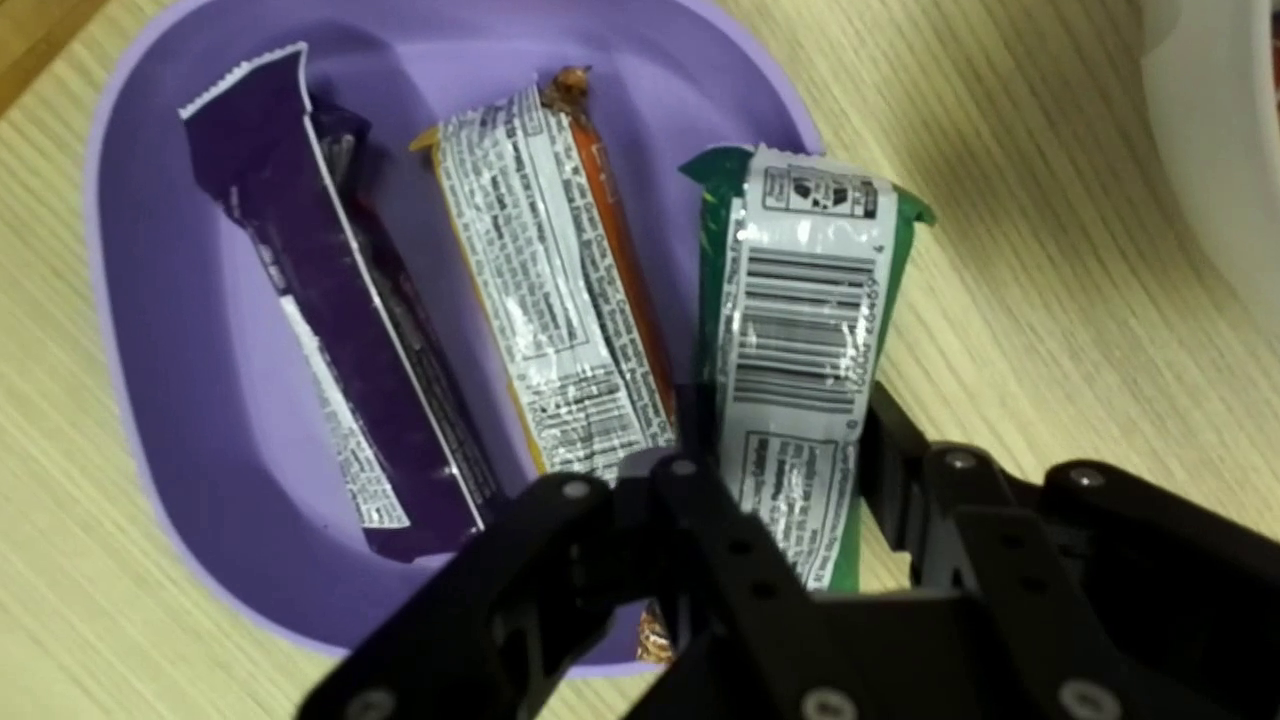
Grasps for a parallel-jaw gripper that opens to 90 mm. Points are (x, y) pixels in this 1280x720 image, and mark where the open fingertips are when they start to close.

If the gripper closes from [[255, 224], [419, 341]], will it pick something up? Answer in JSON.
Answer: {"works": false, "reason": "finger_hits_object"}

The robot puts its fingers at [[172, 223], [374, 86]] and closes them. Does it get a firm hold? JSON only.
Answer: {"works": false, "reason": "slips"}

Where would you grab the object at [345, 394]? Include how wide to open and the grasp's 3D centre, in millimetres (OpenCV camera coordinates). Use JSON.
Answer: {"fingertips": [[258, 319], [421, 245]], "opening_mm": 48, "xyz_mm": [-75, -17, 177]}

